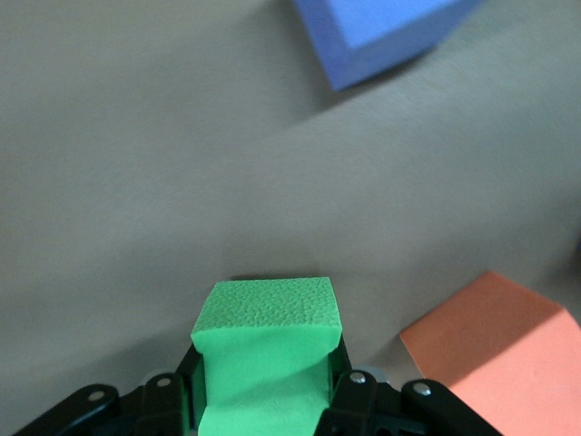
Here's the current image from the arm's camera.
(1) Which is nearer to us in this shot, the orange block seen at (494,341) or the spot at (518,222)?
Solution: The orange block seen at (494,341)
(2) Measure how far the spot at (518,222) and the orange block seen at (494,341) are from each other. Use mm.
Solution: 77 mm
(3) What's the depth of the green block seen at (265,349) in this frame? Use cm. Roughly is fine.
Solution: 13 cm
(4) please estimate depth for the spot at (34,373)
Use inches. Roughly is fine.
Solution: 8 in
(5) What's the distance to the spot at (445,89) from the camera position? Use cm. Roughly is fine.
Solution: 18 cm
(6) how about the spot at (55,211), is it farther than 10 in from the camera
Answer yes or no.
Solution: No
